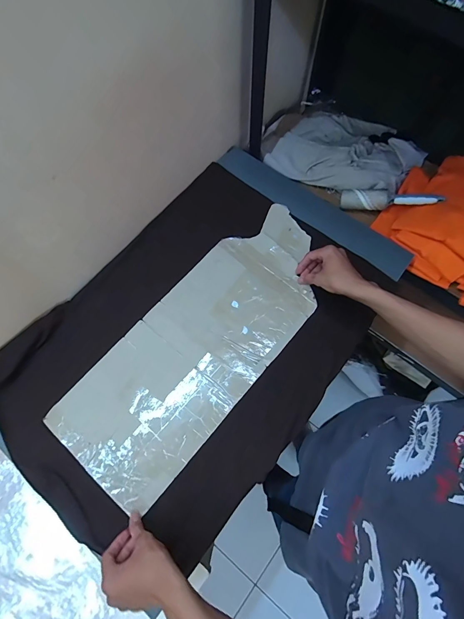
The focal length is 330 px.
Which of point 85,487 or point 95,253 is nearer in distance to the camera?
point 85,487

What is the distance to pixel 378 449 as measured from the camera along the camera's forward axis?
0.430 m

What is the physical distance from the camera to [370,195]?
76.3 centimetres

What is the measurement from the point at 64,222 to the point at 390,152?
824 mm

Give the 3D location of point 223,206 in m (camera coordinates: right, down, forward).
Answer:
(-0.020, -0.244, 0.774)

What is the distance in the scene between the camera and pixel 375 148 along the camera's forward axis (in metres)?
0.847

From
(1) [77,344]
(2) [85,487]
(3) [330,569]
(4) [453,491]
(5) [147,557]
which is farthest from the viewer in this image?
(1) [77,344]

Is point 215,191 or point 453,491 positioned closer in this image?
point 453,491

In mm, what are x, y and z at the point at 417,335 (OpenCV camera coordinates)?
(292, 41, 513)

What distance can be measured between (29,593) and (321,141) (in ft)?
3.911

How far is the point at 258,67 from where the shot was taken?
628 mm

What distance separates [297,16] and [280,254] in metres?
0.582

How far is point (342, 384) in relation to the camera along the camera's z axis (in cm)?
147.5

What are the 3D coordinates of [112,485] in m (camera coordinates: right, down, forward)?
(-0.203, 0.300, 0.555)

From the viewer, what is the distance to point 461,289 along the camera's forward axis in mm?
716

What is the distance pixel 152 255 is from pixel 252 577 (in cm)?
134.4

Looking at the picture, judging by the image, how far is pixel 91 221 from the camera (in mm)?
759

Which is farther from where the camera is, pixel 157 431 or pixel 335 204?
pixel 335 204

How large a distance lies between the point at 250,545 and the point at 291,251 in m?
1.319

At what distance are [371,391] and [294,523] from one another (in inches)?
41.11

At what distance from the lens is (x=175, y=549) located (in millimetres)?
588

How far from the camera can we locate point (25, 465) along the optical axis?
0.563 m

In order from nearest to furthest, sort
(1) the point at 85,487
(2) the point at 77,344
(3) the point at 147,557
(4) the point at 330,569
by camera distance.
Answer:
(4) the point at 330,569, (3) the point at 147,557, (1) the point at 85,487, (2) the point at 77,344
